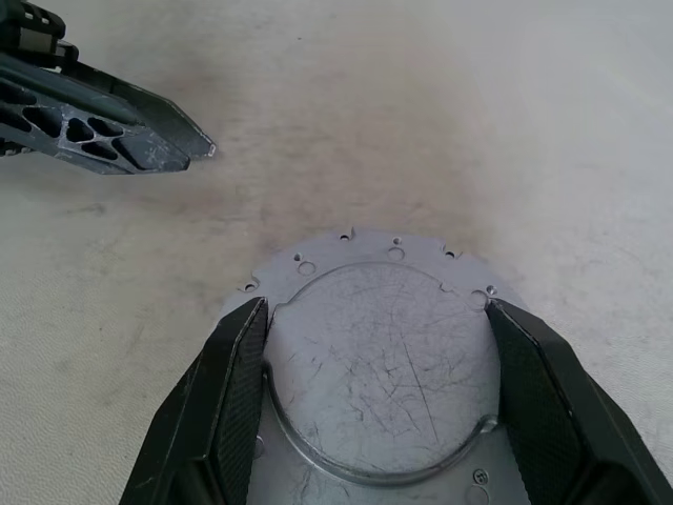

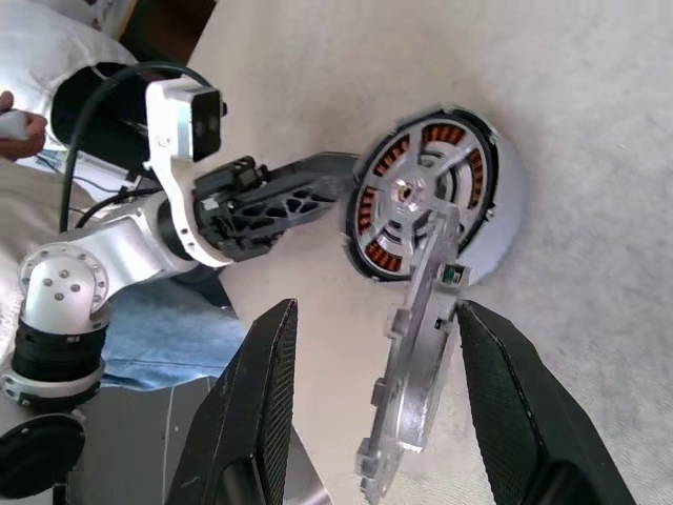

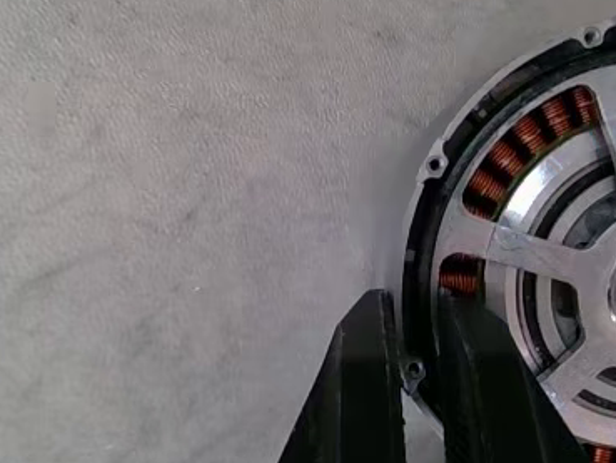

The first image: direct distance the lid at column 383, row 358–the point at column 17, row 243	6 inches.
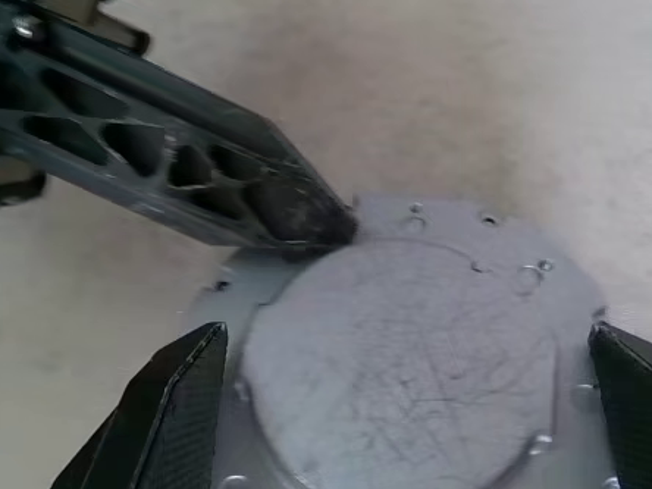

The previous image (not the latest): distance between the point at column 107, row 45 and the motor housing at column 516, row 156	3 inches.
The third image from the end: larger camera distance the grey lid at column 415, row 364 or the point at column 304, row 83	The point at column 304, row 83.
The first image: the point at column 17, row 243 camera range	6 inches.
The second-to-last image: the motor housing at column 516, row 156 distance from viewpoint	4 inches.
